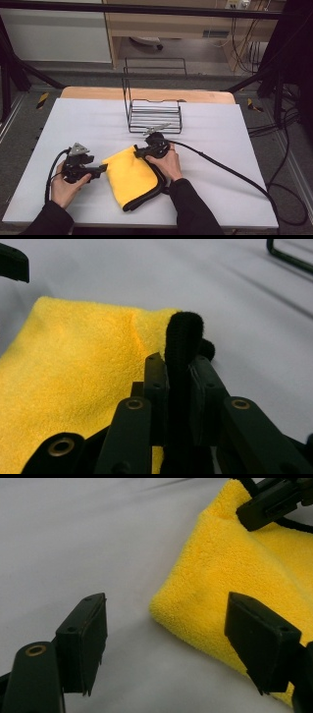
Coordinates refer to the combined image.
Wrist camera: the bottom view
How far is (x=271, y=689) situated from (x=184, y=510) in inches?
6.73

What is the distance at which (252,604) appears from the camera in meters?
0.090

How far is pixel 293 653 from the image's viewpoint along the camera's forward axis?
70 millimetres

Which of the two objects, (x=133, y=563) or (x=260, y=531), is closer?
(x=133, y=563)

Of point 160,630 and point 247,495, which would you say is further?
point 247,495

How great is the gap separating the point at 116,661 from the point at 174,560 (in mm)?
89

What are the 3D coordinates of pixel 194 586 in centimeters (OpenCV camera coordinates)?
(2.1, -0.5, 12.4)

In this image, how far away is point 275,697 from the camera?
123 millimetres

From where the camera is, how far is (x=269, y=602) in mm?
129

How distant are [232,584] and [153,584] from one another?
54 mm

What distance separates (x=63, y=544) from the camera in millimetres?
159

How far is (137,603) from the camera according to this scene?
0.145 m

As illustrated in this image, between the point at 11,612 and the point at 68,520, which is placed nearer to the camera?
the point at 11,612

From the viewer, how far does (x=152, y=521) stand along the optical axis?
18.8 centimetres

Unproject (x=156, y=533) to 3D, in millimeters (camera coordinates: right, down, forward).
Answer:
(-1, -53, 181)

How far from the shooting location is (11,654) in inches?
4.51

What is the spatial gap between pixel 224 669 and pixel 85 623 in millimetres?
99
